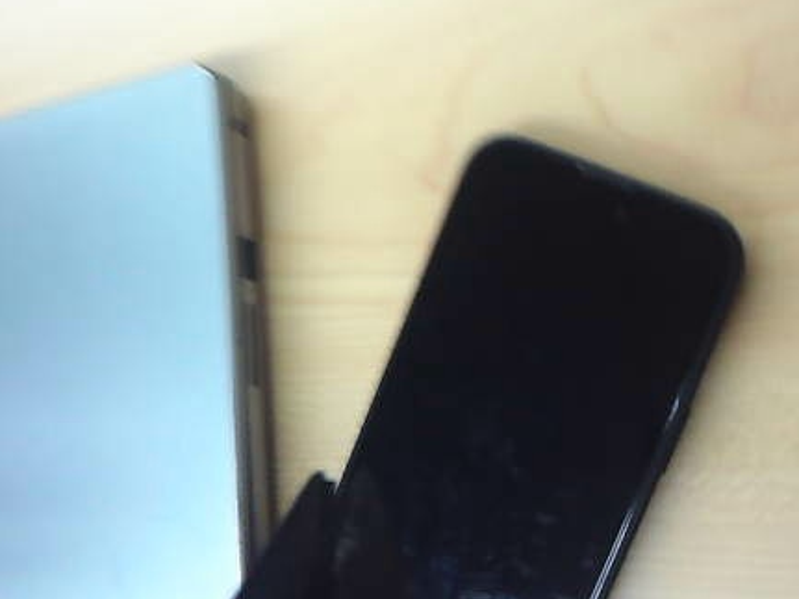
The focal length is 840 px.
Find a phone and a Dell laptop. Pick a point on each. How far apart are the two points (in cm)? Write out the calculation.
Phone: pixel (527, 416), depth ≈ 22.2 cm
Dell laptop: pixel (45, 369), depth ≈ 29.1 cm
Offset in the image plane ≈ 15.8 cm
Depth offset = 29.1 - 22.2 = 6.9 cm
Total distance = √(offset in the image plane² + depth offset²) = √(15.8² + 6.9²) = 17.2 cm
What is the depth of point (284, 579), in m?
0.080
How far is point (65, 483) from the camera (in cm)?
28.2
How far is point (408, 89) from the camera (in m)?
0.263
